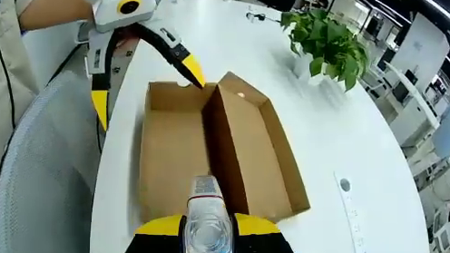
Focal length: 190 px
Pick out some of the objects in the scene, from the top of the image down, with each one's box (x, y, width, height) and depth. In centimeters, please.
green potted plant: [280, 10, 87, 81]; 48.1 cm
open cardboard box: [140, 73, 169, 148]; 34.8 cm

